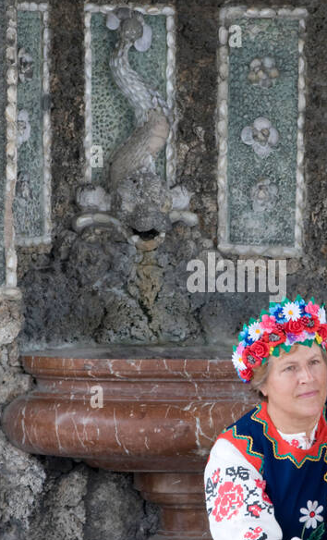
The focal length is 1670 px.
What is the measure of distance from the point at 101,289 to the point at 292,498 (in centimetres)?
149

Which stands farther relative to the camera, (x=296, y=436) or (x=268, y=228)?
(x=268, y=228)

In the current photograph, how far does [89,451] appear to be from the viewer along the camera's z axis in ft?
15.9

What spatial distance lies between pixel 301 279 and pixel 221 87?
695 mm

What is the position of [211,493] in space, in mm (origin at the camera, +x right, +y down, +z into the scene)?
(117, 549, 4105)

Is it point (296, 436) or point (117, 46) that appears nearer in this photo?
point (296, 436)

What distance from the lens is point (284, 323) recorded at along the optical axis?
412 centimetres

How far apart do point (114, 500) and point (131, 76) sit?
139 cm

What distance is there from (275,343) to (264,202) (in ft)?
5.08

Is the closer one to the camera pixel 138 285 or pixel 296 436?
pixel 296 436

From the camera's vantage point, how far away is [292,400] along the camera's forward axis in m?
4.10

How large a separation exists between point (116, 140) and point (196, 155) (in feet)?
0.89

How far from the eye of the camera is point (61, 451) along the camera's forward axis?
192 inches

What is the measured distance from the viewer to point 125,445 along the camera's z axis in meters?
4.77

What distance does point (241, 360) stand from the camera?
13.8ft

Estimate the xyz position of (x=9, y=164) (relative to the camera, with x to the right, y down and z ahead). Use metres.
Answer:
(-0.46, -0.32, 5.09)

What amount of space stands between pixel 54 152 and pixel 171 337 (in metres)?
0.71

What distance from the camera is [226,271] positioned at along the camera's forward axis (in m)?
5.58

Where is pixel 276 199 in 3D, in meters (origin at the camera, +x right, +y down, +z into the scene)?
(0.38, -0.24, 5.63)

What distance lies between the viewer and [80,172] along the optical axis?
554 cm

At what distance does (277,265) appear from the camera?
560 cm
